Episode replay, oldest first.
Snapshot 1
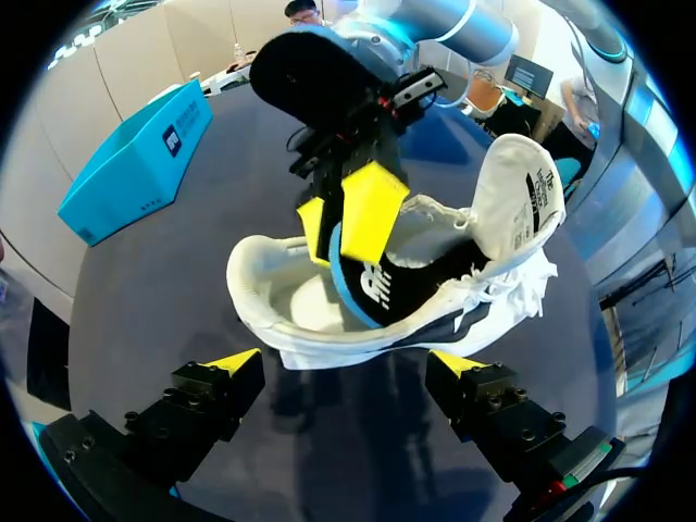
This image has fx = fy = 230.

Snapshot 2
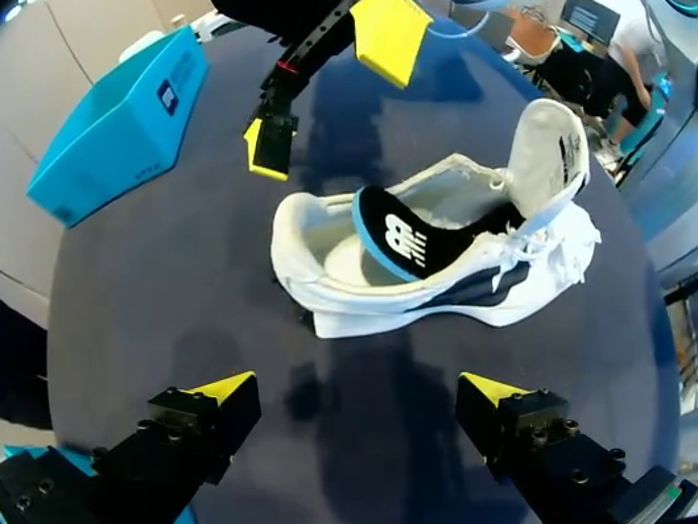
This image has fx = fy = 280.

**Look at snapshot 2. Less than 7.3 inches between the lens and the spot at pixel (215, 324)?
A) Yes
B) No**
B

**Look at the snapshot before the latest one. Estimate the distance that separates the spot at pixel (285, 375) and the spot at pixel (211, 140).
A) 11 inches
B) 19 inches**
B

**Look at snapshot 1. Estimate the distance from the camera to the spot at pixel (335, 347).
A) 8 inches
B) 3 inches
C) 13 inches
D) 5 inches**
D

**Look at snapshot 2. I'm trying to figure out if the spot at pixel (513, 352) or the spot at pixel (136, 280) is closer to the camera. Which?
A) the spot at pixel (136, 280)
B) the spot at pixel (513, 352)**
B

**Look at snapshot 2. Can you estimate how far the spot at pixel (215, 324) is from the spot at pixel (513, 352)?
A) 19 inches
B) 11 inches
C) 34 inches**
B

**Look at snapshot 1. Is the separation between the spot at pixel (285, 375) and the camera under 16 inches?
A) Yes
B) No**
A

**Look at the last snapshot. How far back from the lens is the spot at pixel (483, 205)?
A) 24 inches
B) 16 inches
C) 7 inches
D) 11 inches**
C

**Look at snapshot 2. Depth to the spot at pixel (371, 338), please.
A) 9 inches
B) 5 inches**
A

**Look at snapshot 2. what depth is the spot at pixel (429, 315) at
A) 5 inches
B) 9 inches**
B

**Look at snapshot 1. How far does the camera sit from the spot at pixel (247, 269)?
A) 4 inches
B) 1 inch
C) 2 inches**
A

